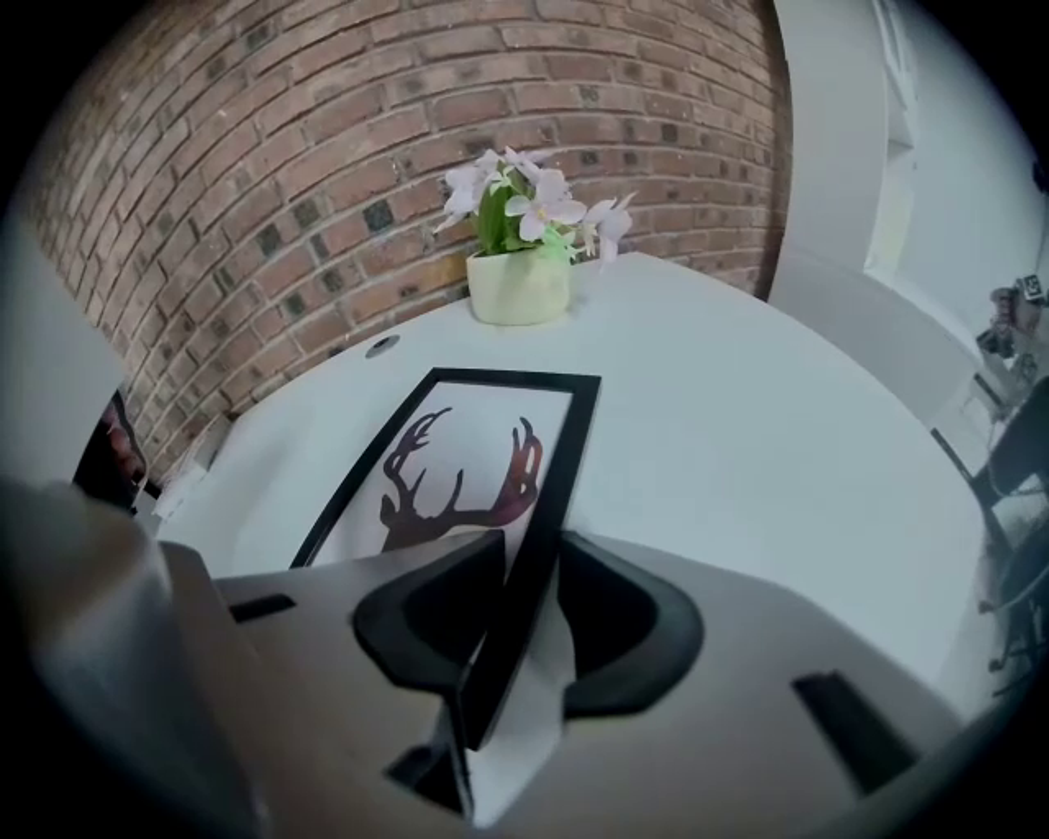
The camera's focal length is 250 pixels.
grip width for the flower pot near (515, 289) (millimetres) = 73
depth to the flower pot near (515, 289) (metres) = 0.24
